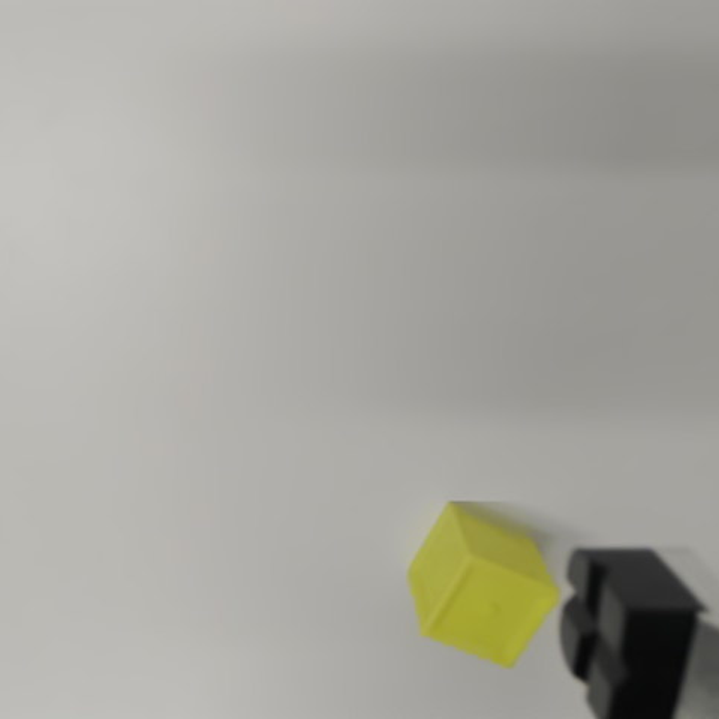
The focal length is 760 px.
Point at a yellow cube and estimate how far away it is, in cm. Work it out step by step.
Position in the image: (481, 584)
Edges: (421, 547), (543, 620)
Apparent span = sqrt((543 - 421)^2 + (620 - 547)^2) = 142 px
True span ≈ 7.4 cm
Depth = focal length * true span / apparent span = 760 * 7.4 / 142 = 39.6 cm
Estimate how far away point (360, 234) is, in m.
0.391
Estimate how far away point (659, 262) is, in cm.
39.2
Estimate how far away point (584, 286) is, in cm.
39.6
